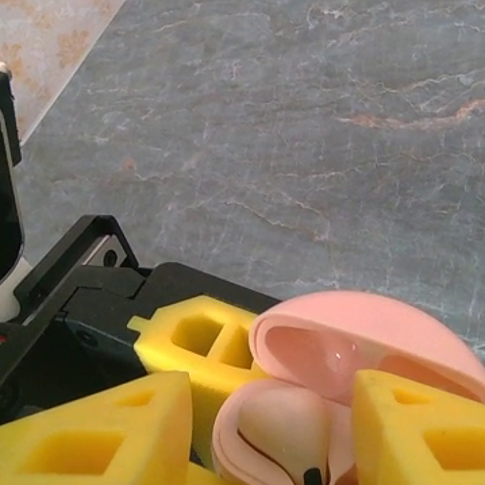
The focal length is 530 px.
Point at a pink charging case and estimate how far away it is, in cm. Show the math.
Location: (316, 338)
Opposite edges: (233, 480), (433, 318)
Apparent size = sqrt((433 - 233)^2 + (480 - 318)^2) = 257 px
True size ≈ 4.6 cm
Distance = focal length * true size / apparent size = 530 * 4.6 / 257 = 9.5 cm
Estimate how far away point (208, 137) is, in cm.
49.3
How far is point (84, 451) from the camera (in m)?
0.071
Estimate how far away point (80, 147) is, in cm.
56.9
